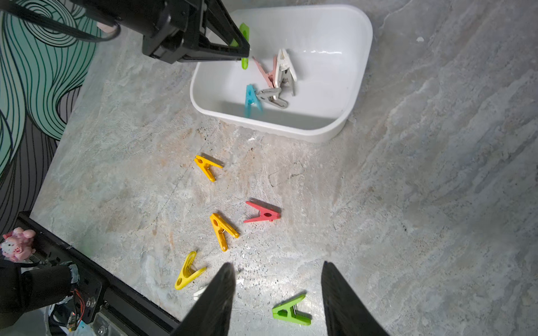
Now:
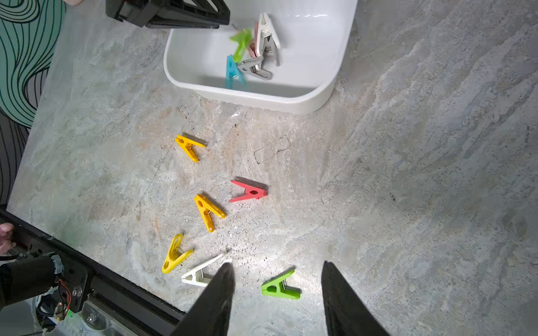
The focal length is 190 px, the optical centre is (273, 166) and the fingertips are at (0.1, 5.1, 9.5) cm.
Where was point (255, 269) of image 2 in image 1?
[266, 292]
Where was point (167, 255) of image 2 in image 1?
[181, 271]
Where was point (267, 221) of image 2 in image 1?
[280, 244]
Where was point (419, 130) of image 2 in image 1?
[429, 164]
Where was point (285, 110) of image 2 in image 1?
[300, 138]
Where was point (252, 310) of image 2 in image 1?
[262, 333]
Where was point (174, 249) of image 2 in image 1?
[188, 266]
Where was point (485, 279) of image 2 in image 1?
[500, 318]
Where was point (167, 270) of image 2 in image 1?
[180, 287]
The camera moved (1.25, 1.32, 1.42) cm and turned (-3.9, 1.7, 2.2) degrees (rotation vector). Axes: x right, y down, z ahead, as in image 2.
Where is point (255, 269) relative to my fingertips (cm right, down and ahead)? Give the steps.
Match in image 1: (266, 292)
Lens distortion: small
Without the rotation = (266, 292) rotated by (3.9, -1.7, -2.2) degrees = (265, 275)
Parallax in x = 265 - 255 = 10 px
Pixels from centre = 265 - 273 = -8 px
Depth = (focal length · move right - pixels from centre · move ahead) / parallax = (190 · 1.25 - (-8) · 1.42) / 10 = (237.5 - (-11.36)) / 10 = 248.86 / 10 = 24.9 cm
Right of the camera ≈ -2.3 cm
Down from the camera ≈ 12.8 cm
Offset = (right, down, depth) - fingertips = (-2.3, 12.8, 24.9) - (0.1, 5.1, 9.5) = (-2.4, 7.7, 15.4) cm
Between the fingers? no
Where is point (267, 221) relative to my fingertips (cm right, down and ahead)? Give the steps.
Match in image 1: (280, 244)
Lens distortion: small, but non-square pixels can throw off triangulation
Depth ≈ 25.6 cm
Right of the camera ≈ -0.7 cm
Down from the camera ≈ 7.1 cm
Offset = (right, down, depth) - fingertips = (-0.7, 7.1, 25.6) - (0.1, 5.1, 9.5) = (-0.8, 2.0, 16.1) cm
Between the fingers? no
